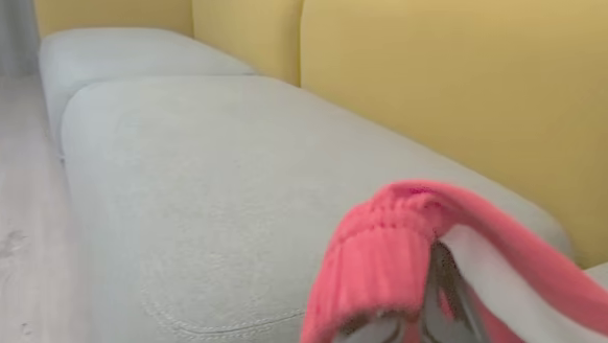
**Question:** What is the distance between the camera and the surface at (160, 282)?
Options: 10.7 inches | 39.4 inches | 5.6 inches | 20.5 inches
**Answer:** 20.5 inches

**Question:** Checking: how far is the yellow backrest @ (532, 89) from my camera right now?
Options: 29.3 inches | 14.8 inches
**Answer:** 29.3 inches

**Question:** Where along the depth axis is the surface at (248, 25), counting from the camera?
Options: 139.3 inches | 262.9 inches | 73.8 inches
**Answer:** 73.8 inches

**Question:** In this image, is the surface at (152, 74) over 30 inches away from the camera?
Options: No | Yes
**Answer:** Yes

**Question:** camera to the surface at (6, 306) distance pls
Options: 42.7 inches | 62.5 inches
**Answer:** 42.7 inches

**Question:** Please verify whether the lens is less than 29 inches from the surface at (344, 121).
Options: Yes | No
**Answer:** No

**Question:** How far do you reckon the surface at (344, 121) is from the yellow backrest @ (532, 89)?
Options: 15.5 inches | 25.5 inches
**Answer:** 15.5 inches

